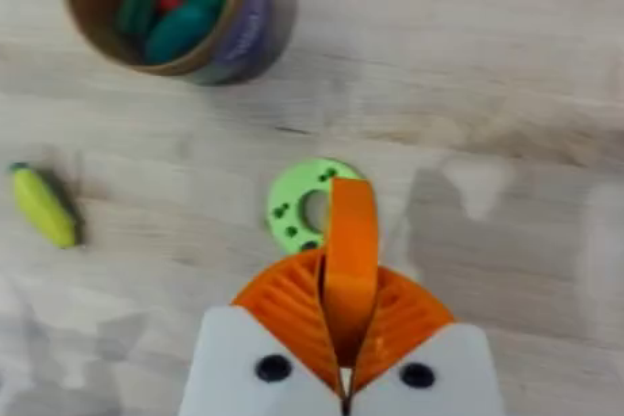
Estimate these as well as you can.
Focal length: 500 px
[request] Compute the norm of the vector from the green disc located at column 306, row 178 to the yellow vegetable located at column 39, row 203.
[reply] about 256 mm
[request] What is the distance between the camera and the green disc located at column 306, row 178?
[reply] about 413 mm
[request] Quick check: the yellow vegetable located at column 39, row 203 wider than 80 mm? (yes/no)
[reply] no
